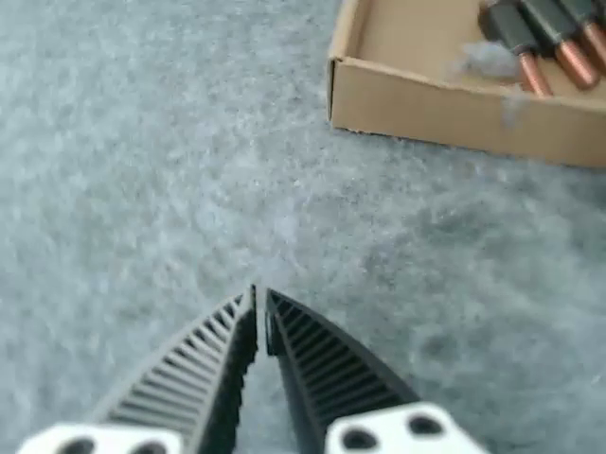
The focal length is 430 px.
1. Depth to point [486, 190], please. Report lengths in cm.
~18.3 cm.
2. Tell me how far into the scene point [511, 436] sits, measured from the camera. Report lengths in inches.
~5.6 in.
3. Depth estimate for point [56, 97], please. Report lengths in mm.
~234 mm.
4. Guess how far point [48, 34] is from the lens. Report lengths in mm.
~258 mm.
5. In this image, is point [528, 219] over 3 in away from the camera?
Yes.
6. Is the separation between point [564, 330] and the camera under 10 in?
Yes.
